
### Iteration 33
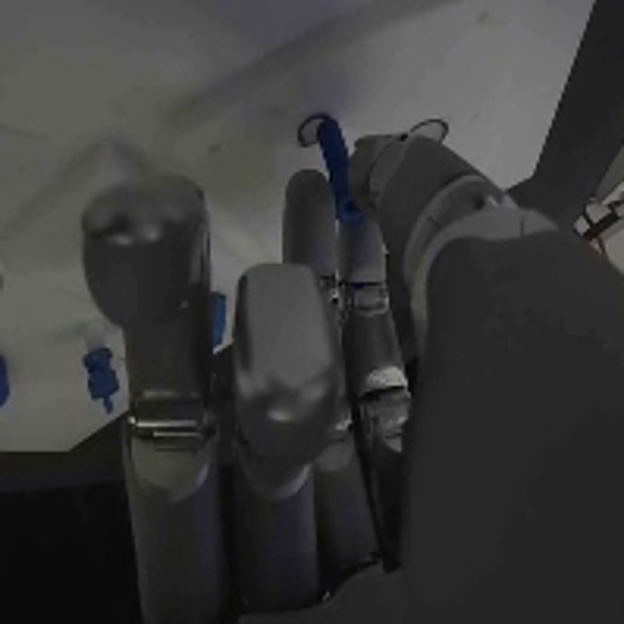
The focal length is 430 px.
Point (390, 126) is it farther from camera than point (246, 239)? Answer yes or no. no
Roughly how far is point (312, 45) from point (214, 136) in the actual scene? about 3.5 centimetres

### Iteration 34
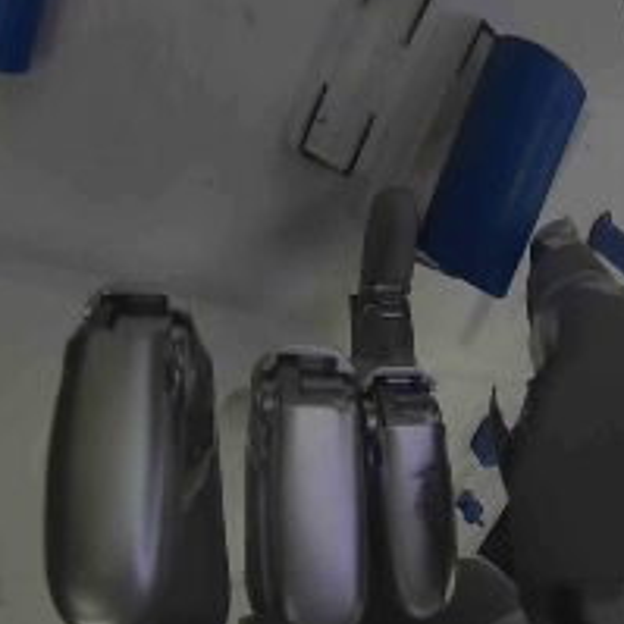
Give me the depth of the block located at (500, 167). about 10.6 centimetres
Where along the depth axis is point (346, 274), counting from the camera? about 15.2 centimetres

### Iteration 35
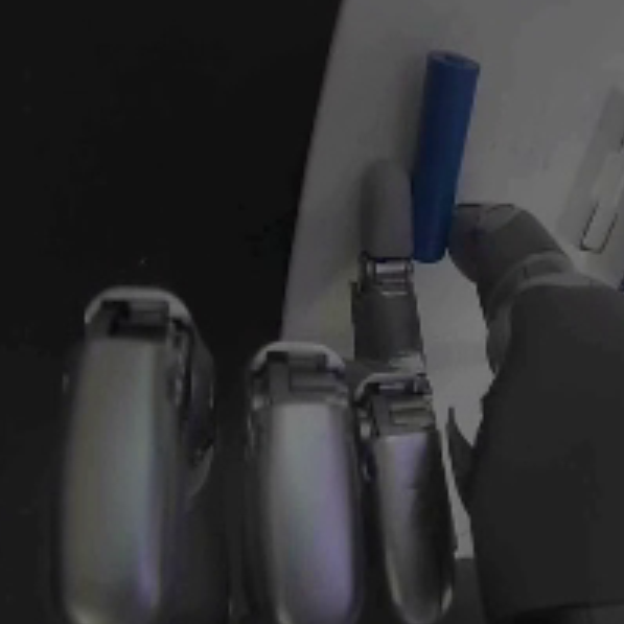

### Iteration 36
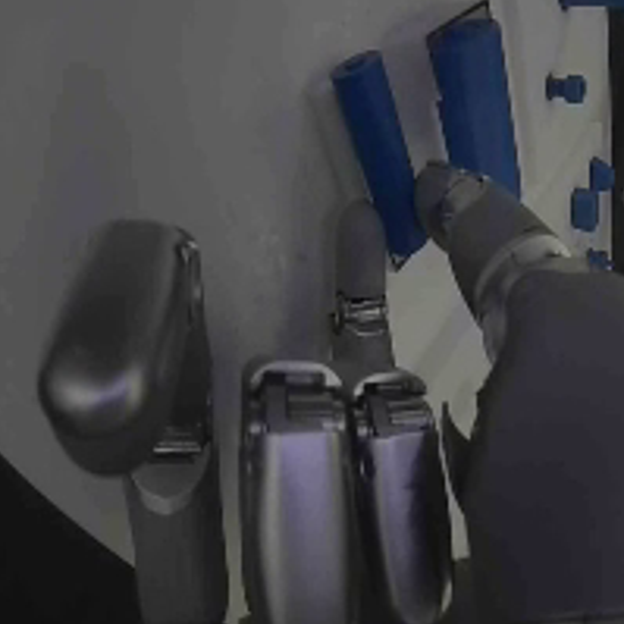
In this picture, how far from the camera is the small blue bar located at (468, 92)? about 13.0 centimetres
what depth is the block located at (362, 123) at about 12.4 centimetres
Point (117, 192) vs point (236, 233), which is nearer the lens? point (117, 192)
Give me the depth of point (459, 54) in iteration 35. about 11.3 centimetres
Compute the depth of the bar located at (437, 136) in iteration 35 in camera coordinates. about 10.8 centimetres
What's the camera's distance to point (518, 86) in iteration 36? about 18.5 centimetres
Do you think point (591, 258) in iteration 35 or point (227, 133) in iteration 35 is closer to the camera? point (227, 133) in iteration 35
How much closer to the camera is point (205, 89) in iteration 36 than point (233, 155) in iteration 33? 2.1 centimetres
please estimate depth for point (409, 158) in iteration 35 about 12.5 centimetres
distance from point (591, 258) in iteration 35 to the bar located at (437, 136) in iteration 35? about 10.5 centimetres
